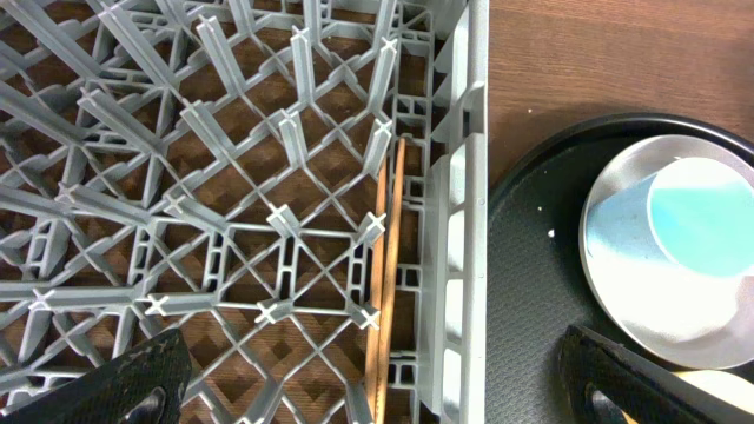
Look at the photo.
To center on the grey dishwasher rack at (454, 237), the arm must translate right.
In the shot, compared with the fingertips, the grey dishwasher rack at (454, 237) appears higher.
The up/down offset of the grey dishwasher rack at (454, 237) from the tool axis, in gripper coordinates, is 47 mm down.
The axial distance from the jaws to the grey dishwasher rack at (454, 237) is 137 mm.
